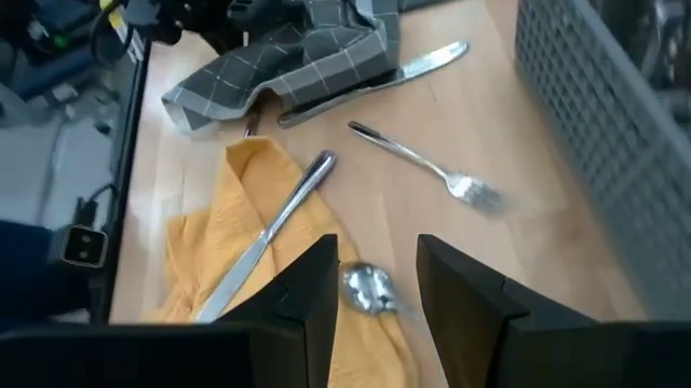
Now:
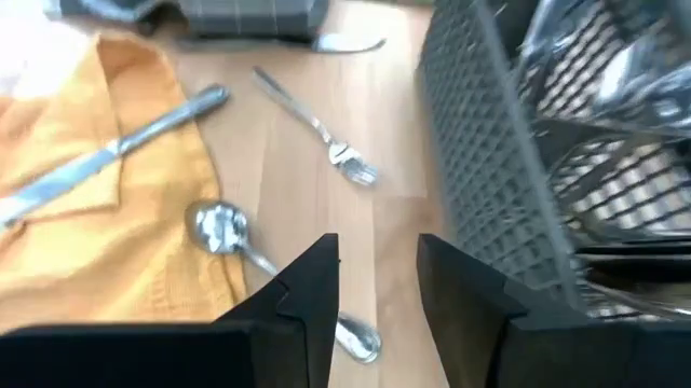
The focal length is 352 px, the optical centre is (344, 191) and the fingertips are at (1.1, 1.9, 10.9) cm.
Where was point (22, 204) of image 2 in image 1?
[217, 305]
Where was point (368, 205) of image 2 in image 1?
[504, 232]
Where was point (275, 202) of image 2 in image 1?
[408, 250]
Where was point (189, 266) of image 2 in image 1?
[352, 330]
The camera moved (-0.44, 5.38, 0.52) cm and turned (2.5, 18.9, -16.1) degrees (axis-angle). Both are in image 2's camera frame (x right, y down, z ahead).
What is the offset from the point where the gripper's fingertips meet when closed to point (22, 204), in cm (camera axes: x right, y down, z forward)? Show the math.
Match in image 1: (217, 305)
Lens distortion: small
Corrected for the turn = (217, 305) rotated by (-2.5, -18.9, 16.1) degrees = (20, 282)
Shift in y = 282 - 204 = 78 px
Pixels from centre = 282 - 191 = 91 px
Depth = (focal length * move down - pixels from centre * move ahead) / shift = (352 * 5.38 - 91 * 0.52) / 78 = (1893.76 - 47.32) / 78 = 1846.44 / 78 = 23.7 cm
Right of the camera ≈ -21.9 cm
Down from the camera ≈ 0.9 cm
From the fingertips = (right, down, depth) - fingertips = (-21.9, 0.9, 23.7) - (1.1, 1.9, 10.9) = (-23.0, -1.0, 12.8) cm
Would the fingertips close on that exact spot? no
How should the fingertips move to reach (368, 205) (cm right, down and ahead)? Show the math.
Match in image 1: (504, 232)
Lens distortion: small
Corrected for the turn = (504, 232) rotated by (-2.5, -18.9, 16.1) degrees = (362, 268)
Shift in y = 268 - 205 = 63 px
Pixels from centre = 268 - 191 = 77 px
Depth = (focal length * move down - pixels from centre * move ahead) / shift = (352 * 5.38 - 77 * 0.52) / 63 = (1893.76 - 40.04) / 63 = 1853.72 / 63 = 29.4 cm
Right of the camera = (x - centre x) * depth / focal length = (368 - 344) * 29.4 / 352 = 2.0 cm
Down from the camera = (y - centre y) * depth / focal length = (205 - 191) * 29.4 / 352 = 1.2 cm
From the fingertips = (right, down, depth) - fingertips = (2.0, 1.2, 29.4) - (1.1, 1.9, 10.9) = (0.9, -0.7, 18.5) cm
Would the fingertips close on that exact spot? no
